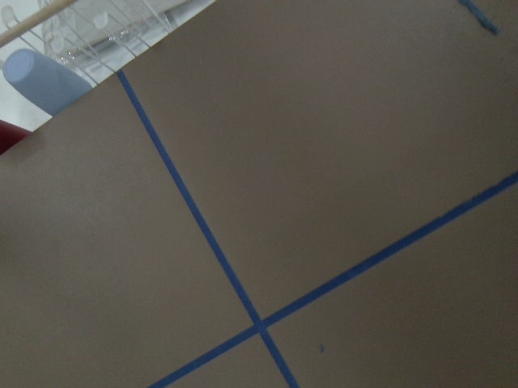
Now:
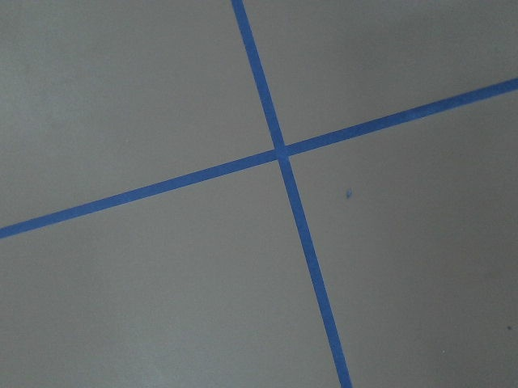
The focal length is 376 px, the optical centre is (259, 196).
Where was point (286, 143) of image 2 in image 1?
[261, 317]
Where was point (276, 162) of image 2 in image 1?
[258, 335]
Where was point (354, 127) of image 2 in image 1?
[310, 292]
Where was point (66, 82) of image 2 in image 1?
[95, 308]
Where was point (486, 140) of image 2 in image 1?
[418, 276]
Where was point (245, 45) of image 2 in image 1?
[213, 250]
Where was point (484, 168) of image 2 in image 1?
[425, 300]
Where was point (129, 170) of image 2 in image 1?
[151, 367]
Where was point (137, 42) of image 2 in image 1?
[138, 267]
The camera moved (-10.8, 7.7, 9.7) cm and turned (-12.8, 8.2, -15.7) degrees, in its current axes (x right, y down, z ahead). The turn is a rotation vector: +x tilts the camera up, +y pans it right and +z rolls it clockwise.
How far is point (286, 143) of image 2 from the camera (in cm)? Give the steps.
Same point in image 1: (261, 317)
Lens distortion: small
With the camera's turn undone = (261, 317) rotated by (12.8, -8.2, 15.7) degrees = (188, 220)
Parallax in x = 188 − 286 = -98 px
Pixels from centre = 188 − 259 = -71 px
Depth = (focal length × move right − pixels from centre × move ahead) ÷ parallax = (376 × (-10.8) − (-71) × 9.7) ÷ (-98) = (-4060.8 − (-688.7)) ÷ (-98) = -3372.1 ÷ (-98) = 34.4 cm
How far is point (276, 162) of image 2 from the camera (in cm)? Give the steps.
Same point in image 1: (258, 335)
Lens distortion: small
With the camera's turn undone = (258, 335) rotated by (12.8, -8.2, 15.7) degrees = (181, 235)
Parallax in x = 181 − 276 = -95 px
Pixels from centre = 181 − 259 = -78 px
Depth = (focal length × move right − pixels from centre × move ahead) ÷ parallax = (376 × (-10.8) − (-78) × 9.7) ÷ (-95) = (-4060.8 − (-756.6)) ÷ (-95) = -3304.2 ÷ (-95) = 34.8 cm
